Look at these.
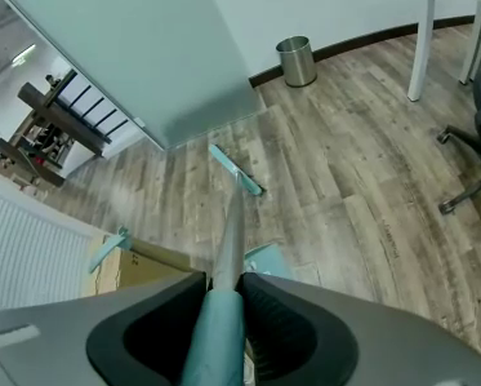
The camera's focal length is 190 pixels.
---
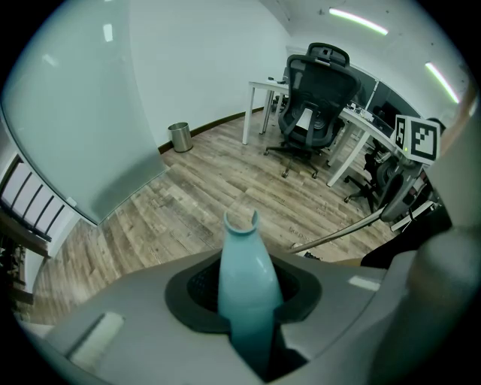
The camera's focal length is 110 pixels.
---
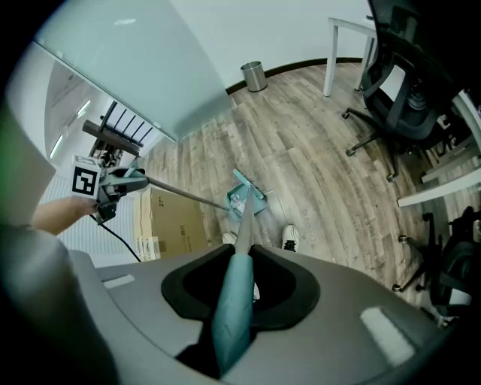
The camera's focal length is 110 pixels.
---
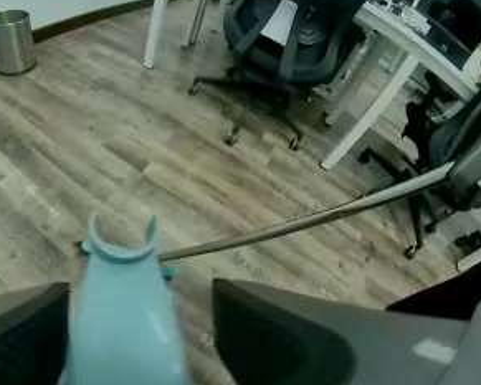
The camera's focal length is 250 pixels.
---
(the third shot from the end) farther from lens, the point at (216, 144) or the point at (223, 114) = the point at (223, 114)
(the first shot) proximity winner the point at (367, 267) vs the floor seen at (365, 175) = the point at (367, 267)
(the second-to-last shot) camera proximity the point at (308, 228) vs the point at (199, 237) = the point at (308, 228)
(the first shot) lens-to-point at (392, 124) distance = 873 mm
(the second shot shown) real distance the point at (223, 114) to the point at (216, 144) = 780 mm
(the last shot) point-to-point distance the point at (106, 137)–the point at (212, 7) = 2441 mm
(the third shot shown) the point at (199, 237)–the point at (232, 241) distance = 250 mm
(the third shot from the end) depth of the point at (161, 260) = 553 mm
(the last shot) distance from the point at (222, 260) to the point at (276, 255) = 220 mm
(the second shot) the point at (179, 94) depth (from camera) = 936 mm
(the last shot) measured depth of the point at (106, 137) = 868 mm
